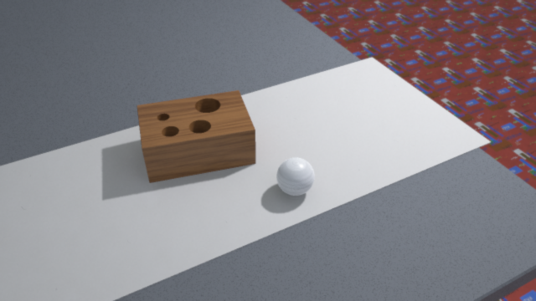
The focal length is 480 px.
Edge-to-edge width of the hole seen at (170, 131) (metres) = 0.019
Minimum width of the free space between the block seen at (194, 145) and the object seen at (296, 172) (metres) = 0.040
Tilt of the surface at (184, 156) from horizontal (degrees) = 90
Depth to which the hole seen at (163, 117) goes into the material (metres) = 0.009
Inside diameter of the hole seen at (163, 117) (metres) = 0.014
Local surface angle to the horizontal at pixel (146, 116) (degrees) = 0
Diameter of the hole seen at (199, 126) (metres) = 0.024
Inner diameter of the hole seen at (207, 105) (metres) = 0.029
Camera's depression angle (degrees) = 41
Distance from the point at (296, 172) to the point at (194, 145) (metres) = 0.112
